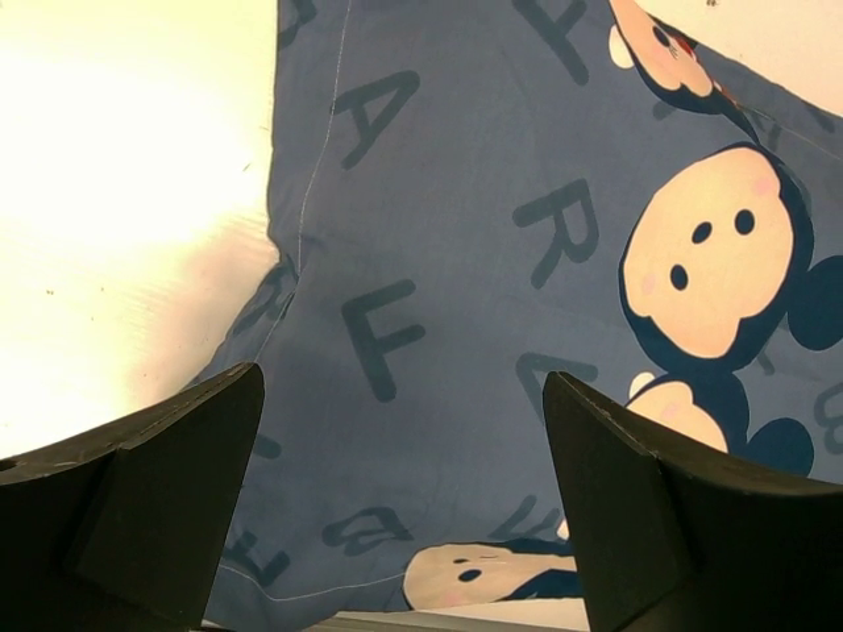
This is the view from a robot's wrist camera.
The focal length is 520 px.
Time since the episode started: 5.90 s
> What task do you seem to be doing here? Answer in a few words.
Handling or folding a cloth
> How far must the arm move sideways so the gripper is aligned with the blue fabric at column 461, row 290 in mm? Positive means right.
27
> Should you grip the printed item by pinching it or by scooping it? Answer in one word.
Pinching
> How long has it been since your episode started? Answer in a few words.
5.90 s
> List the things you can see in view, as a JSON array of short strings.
["blue printed fabric", "pale surface", "two dark gripper fingers"]
